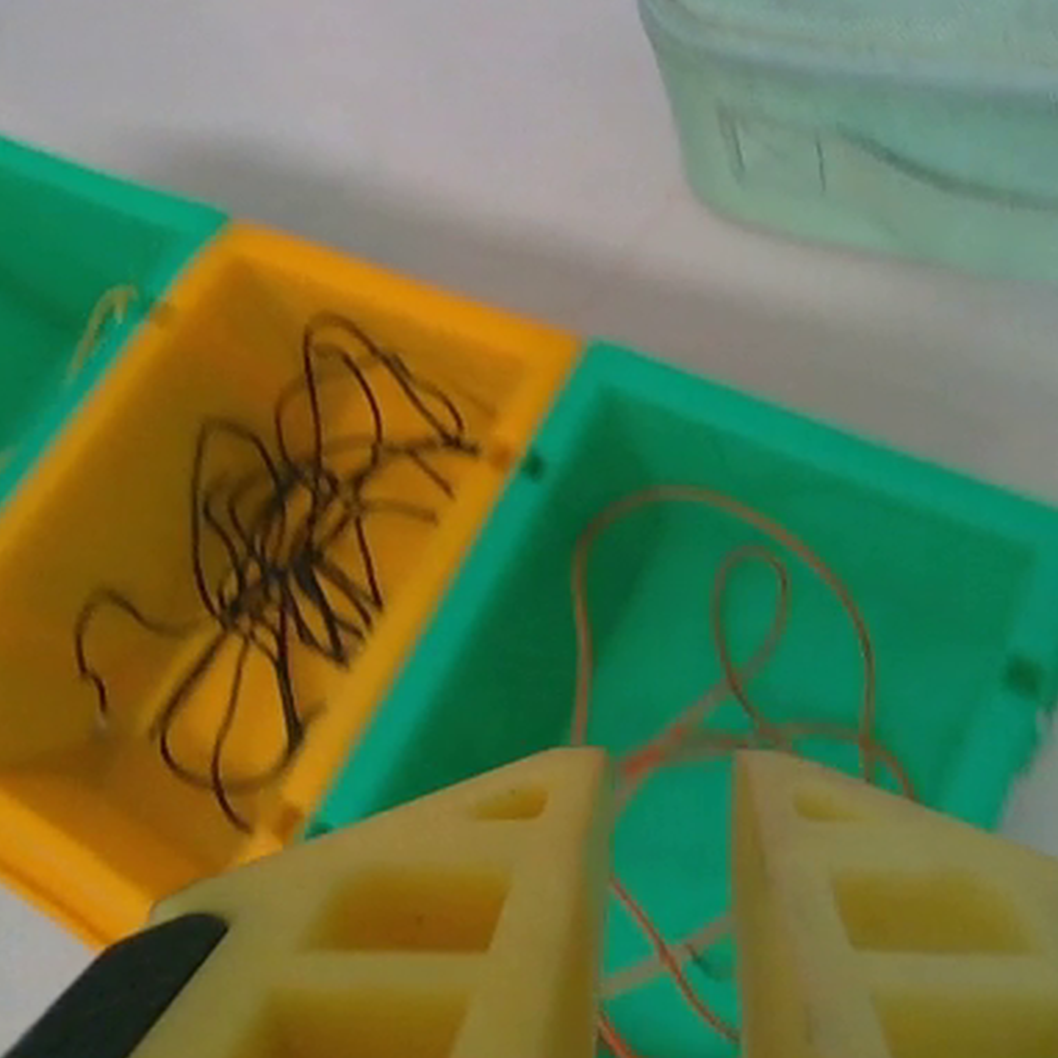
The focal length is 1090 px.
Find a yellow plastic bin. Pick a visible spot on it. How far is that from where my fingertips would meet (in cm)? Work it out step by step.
Where the fingertips would meet: pixel (669, 802), depth ≈ 9.4 cm
Yellow plastic bin: pixel (139, 682), depth ≈ 31.6 cm
Forward = object depth - fingertip depth = 31.6 - 9.4 = 22.2 cm
Right of the fingertips ≈ -15.2 cm
Down from the fingertips ≈ 4.5 cm
Distance = √(forward² + right² + down²) = √(22.2² + (-15.2)² + 4.5²) = 27.3 cm
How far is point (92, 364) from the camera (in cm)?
29.1
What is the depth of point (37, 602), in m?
0.279
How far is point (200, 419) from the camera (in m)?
0.307
